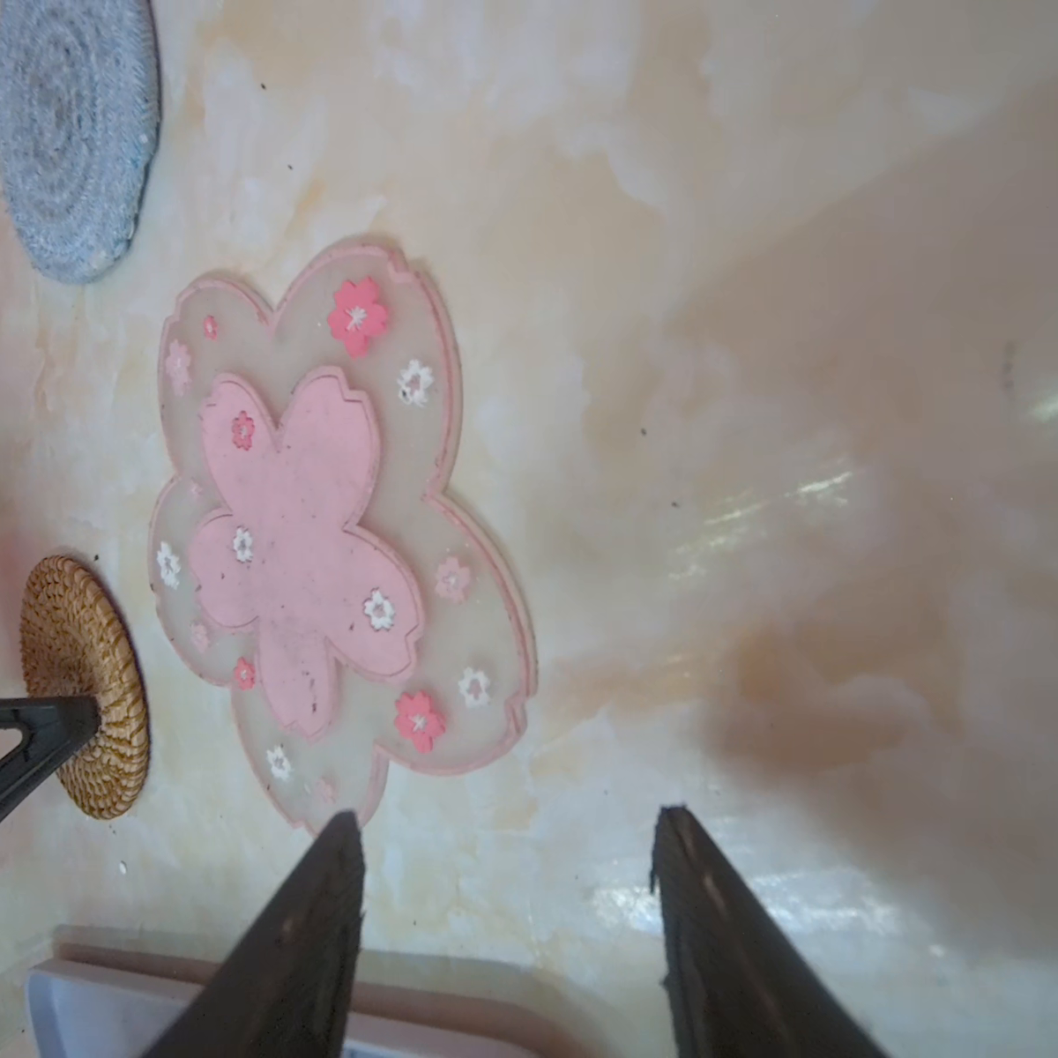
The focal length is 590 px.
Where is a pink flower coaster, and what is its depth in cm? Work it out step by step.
Location: (331, 582)
Opposite edges: (258, 296), (385, 777)
Apparent size = √((385 − 258)² + (777 − 296)²) = 497 px
Real size ≈ 12.6 cm
Distance = focal length × real size ÷ apparent size = 590 × 12.6 ÷ 497 = 15.0 cm
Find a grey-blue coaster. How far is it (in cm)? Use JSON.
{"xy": [72, 49], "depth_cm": 18.8}
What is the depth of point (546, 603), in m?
0.12
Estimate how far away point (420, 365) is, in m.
0.13
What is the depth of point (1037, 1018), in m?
0.09
